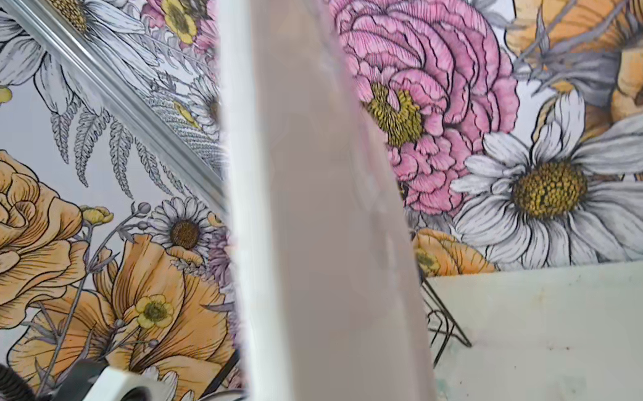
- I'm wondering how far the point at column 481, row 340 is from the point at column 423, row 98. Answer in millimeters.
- Roughly 325 mm
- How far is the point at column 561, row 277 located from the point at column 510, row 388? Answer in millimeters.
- Roughly 165 mm
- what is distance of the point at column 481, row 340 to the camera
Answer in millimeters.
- Roughly 552 mm
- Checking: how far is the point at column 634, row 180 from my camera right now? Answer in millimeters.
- Roughly 405 mm
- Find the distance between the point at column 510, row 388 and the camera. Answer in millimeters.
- Roughly 469 mm
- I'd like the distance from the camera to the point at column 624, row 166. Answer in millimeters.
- Roughly 403 mm
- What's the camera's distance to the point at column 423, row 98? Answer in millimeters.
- Roughly 507 mm
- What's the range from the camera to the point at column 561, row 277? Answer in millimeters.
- Roughly 523 mm
